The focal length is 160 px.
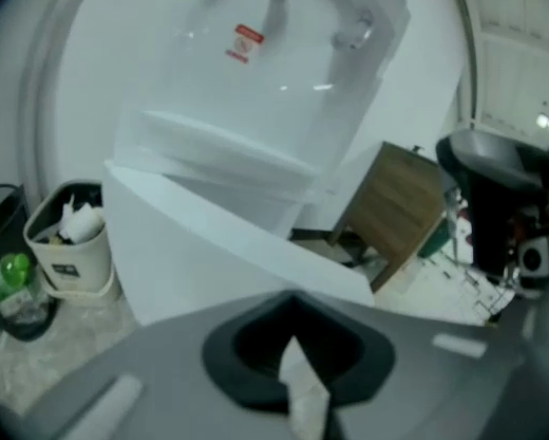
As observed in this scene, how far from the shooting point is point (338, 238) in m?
1.066

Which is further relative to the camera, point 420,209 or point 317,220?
point 317,220

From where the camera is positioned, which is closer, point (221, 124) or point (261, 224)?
point (221, 124)

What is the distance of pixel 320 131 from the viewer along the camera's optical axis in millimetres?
219

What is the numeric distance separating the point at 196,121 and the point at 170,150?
0.050m

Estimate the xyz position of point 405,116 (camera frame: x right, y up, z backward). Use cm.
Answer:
(77.8, 61.9, -65.8)

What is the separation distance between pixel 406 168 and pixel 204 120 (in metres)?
0.895

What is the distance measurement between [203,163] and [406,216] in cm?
86.1

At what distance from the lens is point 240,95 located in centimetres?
15.6

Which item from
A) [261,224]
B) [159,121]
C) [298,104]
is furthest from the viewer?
[261,224]

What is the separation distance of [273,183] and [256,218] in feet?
0.286

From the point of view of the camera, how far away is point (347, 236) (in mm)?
1128

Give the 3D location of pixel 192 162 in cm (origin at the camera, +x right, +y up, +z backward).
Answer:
(-8.2, 5.6, -14.5)

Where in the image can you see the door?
(196,250)

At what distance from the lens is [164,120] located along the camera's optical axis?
11.6 cm

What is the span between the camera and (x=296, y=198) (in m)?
0.237

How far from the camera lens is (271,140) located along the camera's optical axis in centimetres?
20.4

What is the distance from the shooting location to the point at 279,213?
0.931 feet
